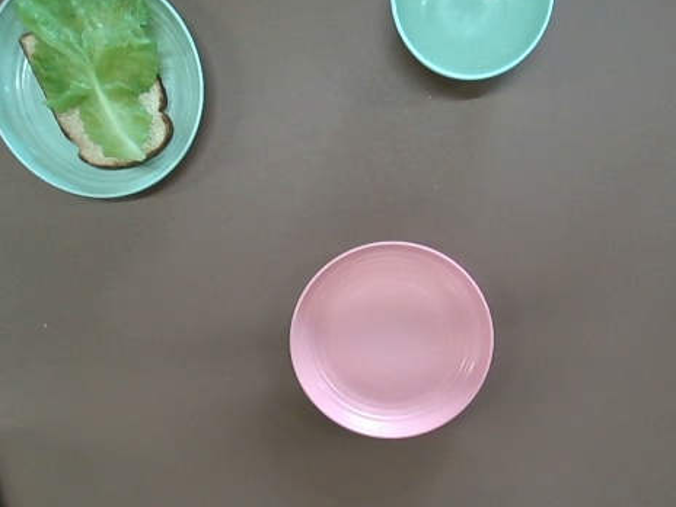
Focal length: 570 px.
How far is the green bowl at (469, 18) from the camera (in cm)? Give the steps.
Real size ≈ 13.0 cm
Opposite edges: (395, 20), (548, 20)
Size in the image = 548 - 395 = 153 px
Distance = focal length * real size / size in the image = 570 * 13.0 / 153 = 48.4 cm
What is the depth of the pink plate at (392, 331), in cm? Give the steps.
Real size ≈ 19.5 cm
Opposite edges: (302, 295), (480, 384)
Size in the image = sqrt((480 - 302)^2 + (384 - 295)^2) = 199 px
Distance = focal length * real size / size in the image = 570 * 19.5 / 199 = 55.9 cm
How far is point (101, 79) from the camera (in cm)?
49.0
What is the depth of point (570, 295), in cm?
56.0
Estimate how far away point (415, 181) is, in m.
0.540
